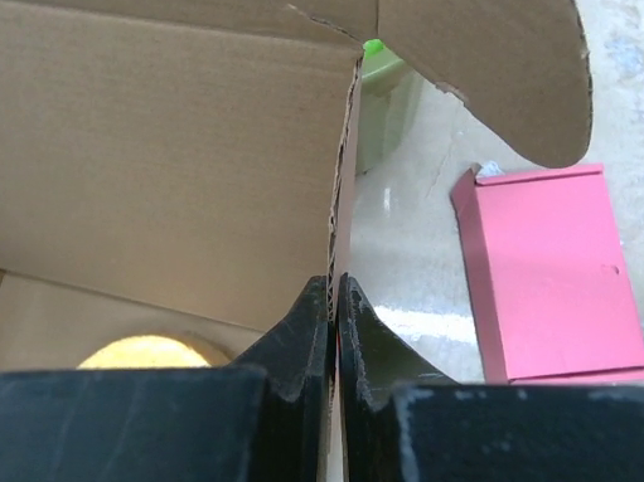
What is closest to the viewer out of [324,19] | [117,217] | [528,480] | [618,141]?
[528,480]

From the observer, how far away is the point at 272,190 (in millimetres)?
178

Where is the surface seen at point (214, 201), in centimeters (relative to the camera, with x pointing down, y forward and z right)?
(-1.5, 19.3, -4.1)

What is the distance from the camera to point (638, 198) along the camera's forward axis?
1.047 ft

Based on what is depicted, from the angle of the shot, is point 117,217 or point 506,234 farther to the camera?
point 506,234

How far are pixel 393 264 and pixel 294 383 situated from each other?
26.1 cm

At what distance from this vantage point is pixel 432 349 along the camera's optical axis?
31.4 centimetres

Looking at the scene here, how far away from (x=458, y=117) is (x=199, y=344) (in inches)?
9.08

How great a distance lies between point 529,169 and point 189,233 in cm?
23.5

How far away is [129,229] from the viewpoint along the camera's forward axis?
226mm

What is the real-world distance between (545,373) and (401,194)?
143 mm

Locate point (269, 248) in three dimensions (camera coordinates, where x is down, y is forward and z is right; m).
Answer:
(0.003, 0.212, -0.022)

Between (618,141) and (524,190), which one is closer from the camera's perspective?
(524,190)

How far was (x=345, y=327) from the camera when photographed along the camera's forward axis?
0.335 ft

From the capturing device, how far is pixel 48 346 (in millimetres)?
343

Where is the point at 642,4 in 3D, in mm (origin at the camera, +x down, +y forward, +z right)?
(-174, 348, 235)

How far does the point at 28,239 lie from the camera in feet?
0.874

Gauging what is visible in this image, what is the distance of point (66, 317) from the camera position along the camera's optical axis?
0.347 metres

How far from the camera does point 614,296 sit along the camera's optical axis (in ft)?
0.929

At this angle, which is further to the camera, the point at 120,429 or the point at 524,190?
the point at 524,190

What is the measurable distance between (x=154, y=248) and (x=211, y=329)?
9.9 centimetres

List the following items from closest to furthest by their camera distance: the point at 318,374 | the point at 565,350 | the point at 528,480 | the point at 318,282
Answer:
the point at 528,480 < the point at 318,374 < the point at 318,282 < the point at 565,350

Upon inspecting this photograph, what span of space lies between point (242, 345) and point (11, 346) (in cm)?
16.6
